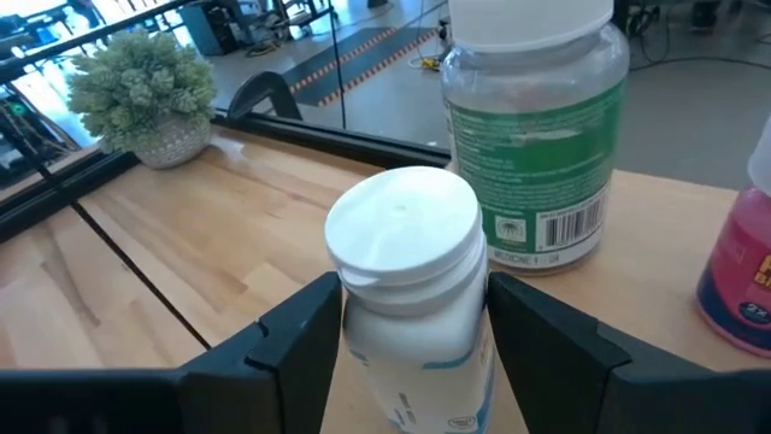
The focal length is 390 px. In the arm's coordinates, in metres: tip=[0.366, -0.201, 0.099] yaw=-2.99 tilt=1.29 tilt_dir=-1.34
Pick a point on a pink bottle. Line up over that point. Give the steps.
Pink bottle: pixel (741, 265)
Going straight down, the gripper lands at: (420, 285)
Error right in the image ≈ 0.097 m
Error up in the image ≈ 0.012 m
Image right, in the arm's axes = (cos(yaw), sin(yaw)) = (cos(-2.99), sin(-2.99)) = (-0.989, -0.151)
Image up, in the arm's axes = (-sin(yaw), cos(yaw)) = (0.151, -0.989)
Move = error right × image right + error up × image up = 0.097 × (-0.989, -0.151) + 0.012 × (0.151, -0.989) = (-0.094, -0.027) m
Target = tip + move = (0.366, -0.201) + (-0.094, -0.027) = (0.272, -0.228) m
Length of the move = √((-0.094)² + (-0.027)²) = 0.098 m
Lined up already (within 0.02 m)? 0.098 ≥ 0.02, so no
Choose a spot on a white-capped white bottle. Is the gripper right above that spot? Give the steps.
White-capped white bottle: pixel (410, 277)
Going straight down, the gripper lands at: (420, 285)
Error right in the image ≈ 0.001 m
Error up in the image ≈ -0.016 m (measured parallel to the ground, though from here the point appears above the landing spot)
Image right, in the arm's axes = (cos(yaw), sin(yaw)) = (cos(-2.99), sin(-2.99)) = (-0.989, -0.151)
Image up, in the arm's axes = (-sin(yaw), cos(yaw)) = (0.151, -0.989)
Move = error right × image right + error up × image up = 0.001 × (-0.989, -0.151) + (-0.016) × (0.151, -0.989) = (-0.003, 0.016) m
Target = tip + move = (0.366, -0.201) + (-0.003, 0.016) = (0.363, -0.185) m
Length of the move = √((-0.003)² + 0.016²) = 0.016 m
Lined up (within 0.02 m)? 0.016 < 0.02, so yes
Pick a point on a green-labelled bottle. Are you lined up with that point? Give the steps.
Green-labelled bottle: pixel (537, 133)
Going straight down, the gripper lands at: (420, 285)
Error right in the image ≈ 0.045 m
Error up in the image ≈ 0.042 m
Image right, in the arm's axes = (cos(yaw), sin(yaw)) = (cos(-2.99), sin(-2.99)) = (-0.989, -0.151)
Image up, in the arm's axes = (-sin(yaw), cos(yaw)) = (0.151, -0.989)
Move = error right × image right + error up × image up = 0.045 × (-0.989, -0.151) + 0.042 × (0.151, -0.989) = (-0.038, -0.048) m
Target = tip + move = (0.366, -0.201) + (-0.038, -0.048) = (0.328, -0.249) m
Length of the move = √((-0.038)² + (-0.048)²) = 0.061 m
Lined up (within 0.02 m)? 0.061 ≥ 0.02, so no
